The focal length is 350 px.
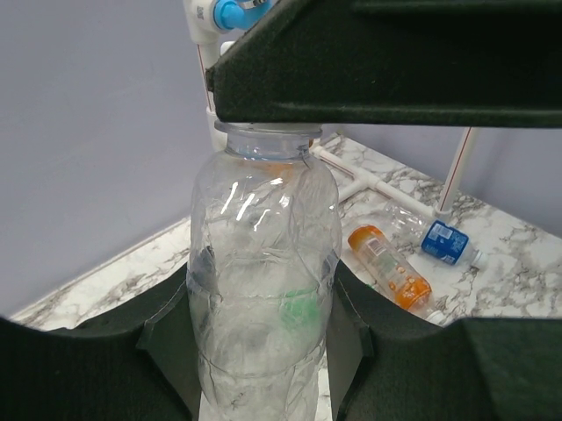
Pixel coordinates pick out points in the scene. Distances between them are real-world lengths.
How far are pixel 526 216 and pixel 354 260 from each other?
447mm

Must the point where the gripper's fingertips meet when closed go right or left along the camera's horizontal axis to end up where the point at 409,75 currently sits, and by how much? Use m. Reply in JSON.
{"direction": "right", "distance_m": 0.034}

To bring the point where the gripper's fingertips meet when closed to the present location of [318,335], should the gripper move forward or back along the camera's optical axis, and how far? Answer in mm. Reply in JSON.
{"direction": "back", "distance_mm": 43}

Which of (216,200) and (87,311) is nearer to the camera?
(216,200)

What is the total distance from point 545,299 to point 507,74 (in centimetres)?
69.7

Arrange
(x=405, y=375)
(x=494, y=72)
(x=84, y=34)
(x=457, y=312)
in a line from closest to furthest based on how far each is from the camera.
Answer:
(x=405, y=375)
(x=494, y=72)
(x=84, y=34)
(x=457, y=312)

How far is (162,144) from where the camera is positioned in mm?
658

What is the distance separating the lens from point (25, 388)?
0.04m

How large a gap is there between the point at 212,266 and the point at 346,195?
72.7 cm

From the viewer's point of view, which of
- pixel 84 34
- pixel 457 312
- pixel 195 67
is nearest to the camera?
pixel 84 34

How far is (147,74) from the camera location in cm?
57.5

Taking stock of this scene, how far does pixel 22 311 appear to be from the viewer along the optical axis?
1.997 feet

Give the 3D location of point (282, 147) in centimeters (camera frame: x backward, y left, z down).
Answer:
(-9.4, 0.0, -1.8)

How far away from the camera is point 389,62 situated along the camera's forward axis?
0.238 feet

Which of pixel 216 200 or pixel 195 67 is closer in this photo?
pixel 216 200

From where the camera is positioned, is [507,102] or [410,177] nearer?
[507,102]

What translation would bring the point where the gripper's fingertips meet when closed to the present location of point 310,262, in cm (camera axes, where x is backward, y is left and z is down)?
(5.2, -1.4, -0.5)

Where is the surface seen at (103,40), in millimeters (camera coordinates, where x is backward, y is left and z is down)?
(-505, 268, -258)

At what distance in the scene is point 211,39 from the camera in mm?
376

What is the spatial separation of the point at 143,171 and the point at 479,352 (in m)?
0.69

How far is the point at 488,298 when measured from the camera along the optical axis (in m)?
0.61

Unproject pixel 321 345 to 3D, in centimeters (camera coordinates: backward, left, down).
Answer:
(-11.2, -1.2, 4.3)

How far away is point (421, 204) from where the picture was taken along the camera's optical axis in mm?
749

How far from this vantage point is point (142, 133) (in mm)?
620

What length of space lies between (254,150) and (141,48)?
56.3 centimetres

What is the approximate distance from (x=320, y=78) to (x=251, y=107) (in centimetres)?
1.6

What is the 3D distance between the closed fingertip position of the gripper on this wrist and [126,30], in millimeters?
532
